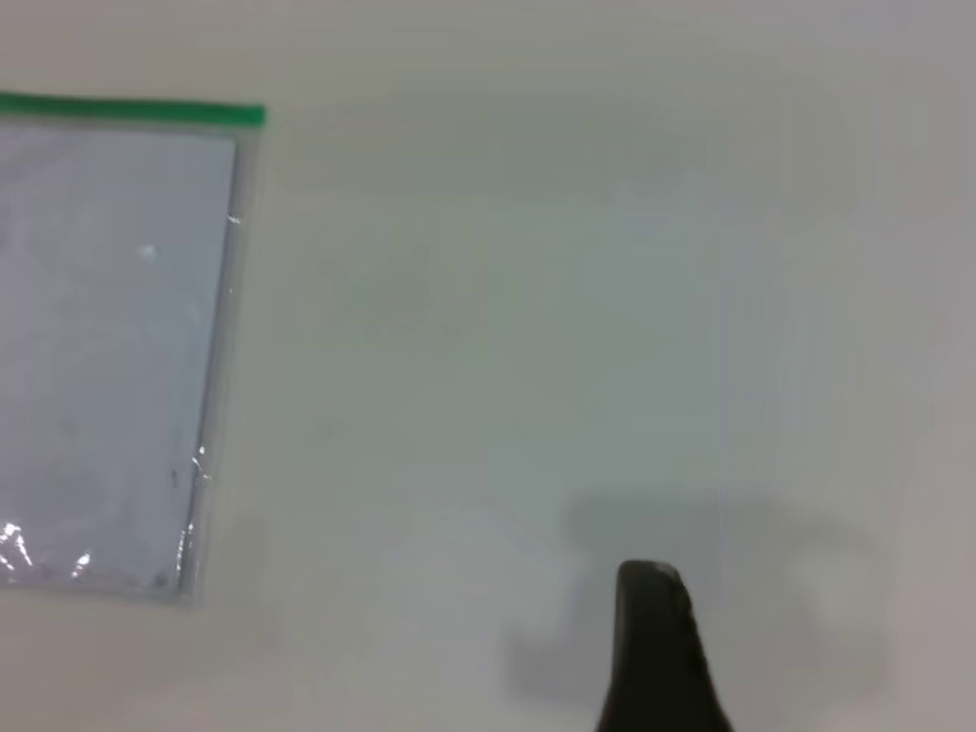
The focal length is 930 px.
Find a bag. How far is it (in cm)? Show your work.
Pixel: (107, 337)
Endpoints: (88, 588), (118, 130)
Size in pixels = √((118 - 88)² + (588 - 130)²) = 459 px
Physical size ≈ 22.1 cm
Depth = focal length × physical size / size in pixels = 930 × 22.1 / 459 = 44.8 cm
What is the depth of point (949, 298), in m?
0.43
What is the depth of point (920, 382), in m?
0.43
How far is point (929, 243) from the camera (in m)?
0.44
